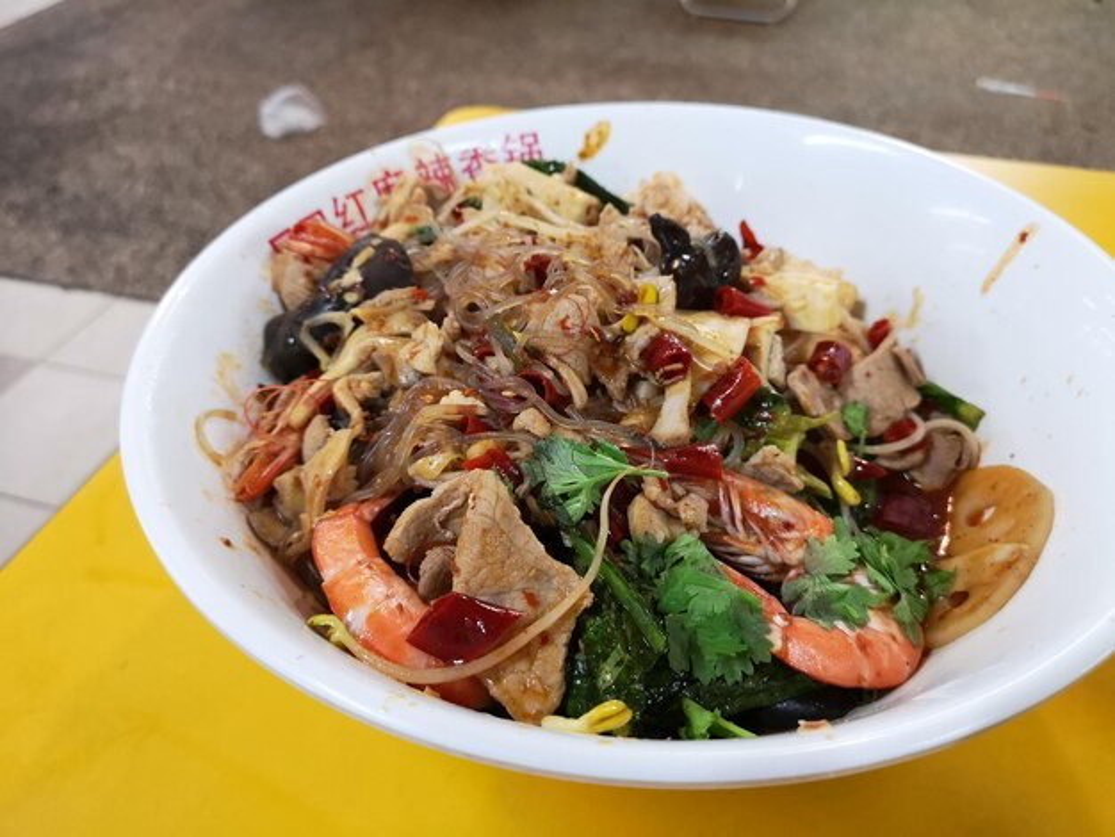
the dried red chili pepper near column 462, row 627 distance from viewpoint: 26.0 cm
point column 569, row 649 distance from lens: 27.1 cm
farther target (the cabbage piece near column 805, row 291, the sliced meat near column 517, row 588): the cabbage piece
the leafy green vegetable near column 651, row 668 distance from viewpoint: 27.1 cm
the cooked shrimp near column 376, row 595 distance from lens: 27.4 cm
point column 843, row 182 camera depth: 37.9 cm
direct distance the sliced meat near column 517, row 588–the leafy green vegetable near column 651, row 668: 3.6 cm
